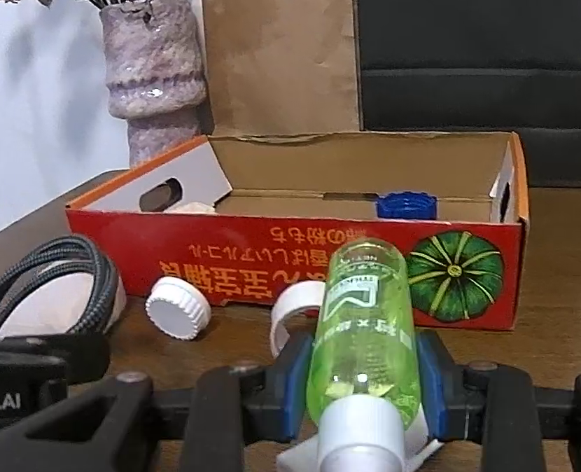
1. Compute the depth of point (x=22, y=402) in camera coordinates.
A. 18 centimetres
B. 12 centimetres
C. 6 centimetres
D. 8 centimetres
B. 12 centimetres
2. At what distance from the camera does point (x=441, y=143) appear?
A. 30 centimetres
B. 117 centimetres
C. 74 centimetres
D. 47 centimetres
D. 47 centimetres
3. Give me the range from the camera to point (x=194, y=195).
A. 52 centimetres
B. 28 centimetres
A. 52 centimetres
